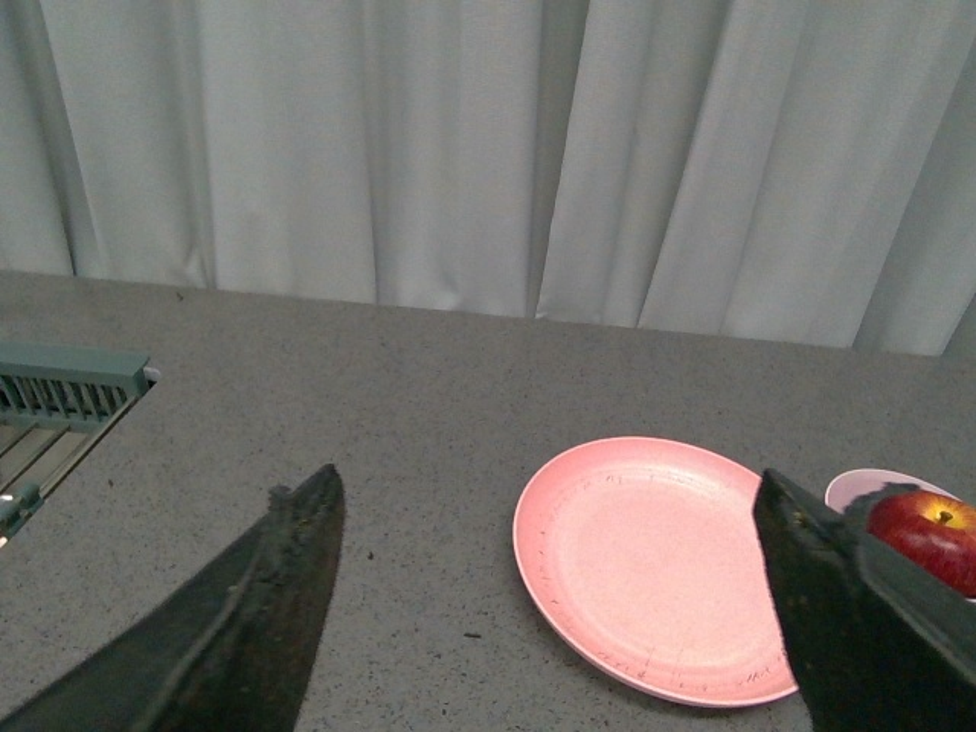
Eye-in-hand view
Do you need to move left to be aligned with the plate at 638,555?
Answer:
no
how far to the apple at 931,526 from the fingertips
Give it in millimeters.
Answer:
about 419 millimeters
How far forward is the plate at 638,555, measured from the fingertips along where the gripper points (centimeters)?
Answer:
about 24.1 centimeters
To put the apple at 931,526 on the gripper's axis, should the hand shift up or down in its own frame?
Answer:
down
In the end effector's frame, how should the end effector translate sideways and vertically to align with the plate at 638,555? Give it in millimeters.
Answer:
right 101 millimeters, then down 271 millimeters
